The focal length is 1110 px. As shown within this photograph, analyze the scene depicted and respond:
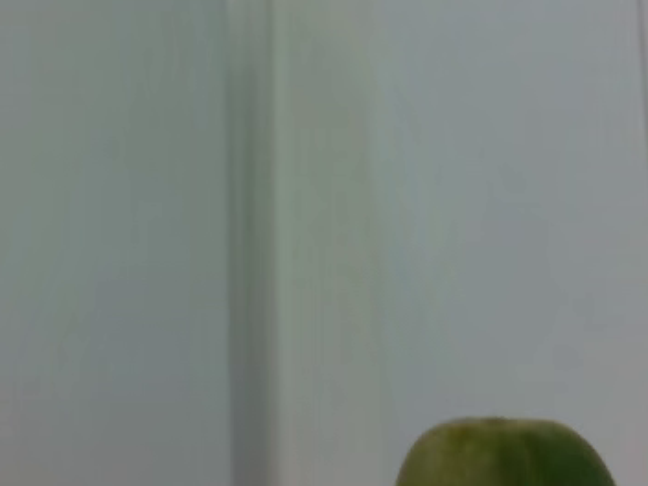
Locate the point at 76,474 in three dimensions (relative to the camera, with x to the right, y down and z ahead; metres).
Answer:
(-0.289, 0.270, 1.292)

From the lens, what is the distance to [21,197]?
130.1cm

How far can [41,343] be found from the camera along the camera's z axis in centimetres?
129.4

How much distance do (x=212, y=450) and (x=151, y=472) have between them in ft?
0.25

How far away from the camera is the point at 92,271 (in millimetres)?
1306

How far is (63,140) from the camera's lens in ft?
4.30

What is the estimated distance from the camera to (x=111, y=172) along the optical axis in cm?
131.6

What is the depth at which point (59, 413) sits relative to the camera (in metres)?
1.29

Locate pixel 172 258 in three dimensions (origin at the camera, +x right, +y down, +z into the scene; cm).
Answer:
(-18.1, 1.9, 131.8)

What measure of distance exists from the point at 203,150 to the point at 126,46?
0.16 metres

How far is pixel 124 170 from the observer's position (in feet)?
4.33

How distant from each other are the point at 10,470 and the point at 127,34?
535 mm

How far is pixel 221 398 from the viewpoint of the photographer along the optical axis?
1319 millimetres

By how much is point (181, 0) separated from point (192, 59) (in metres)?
0.07

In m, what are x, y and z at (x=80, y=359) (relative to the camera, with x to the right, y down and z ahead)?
(-0.287, 0.138, 1.298)

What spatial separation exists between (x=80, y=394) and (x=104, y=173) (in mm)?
263

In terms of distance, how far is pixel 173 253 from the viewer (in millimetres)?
1318
